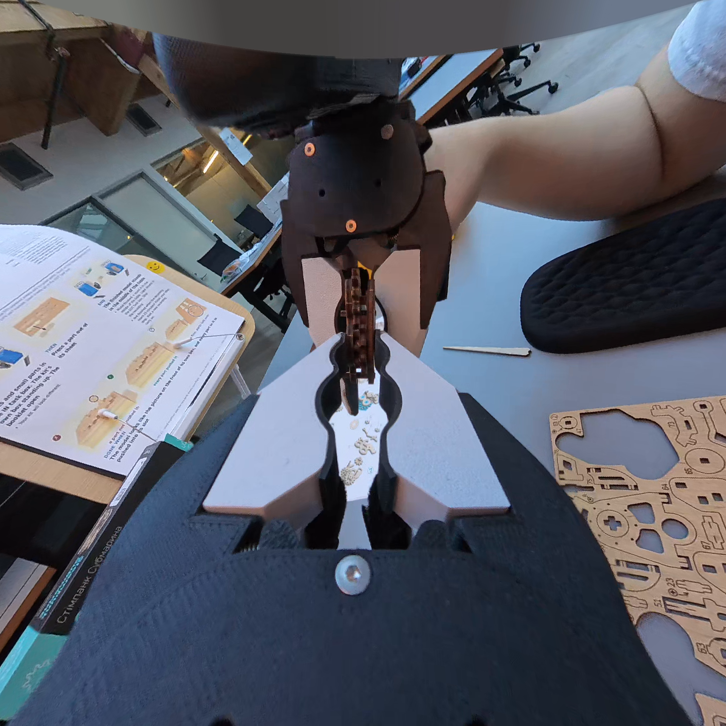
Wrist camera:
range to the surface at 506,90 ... 3.237 m.
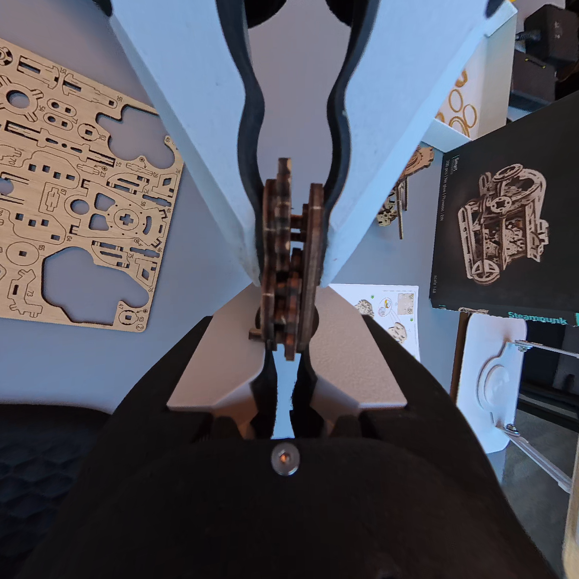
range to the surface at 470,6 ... 0.041 m.
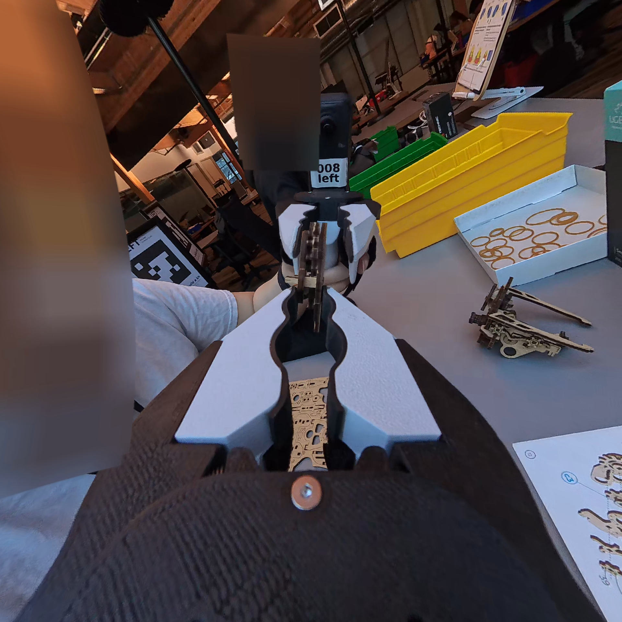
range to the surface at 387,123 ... 1.864 m.
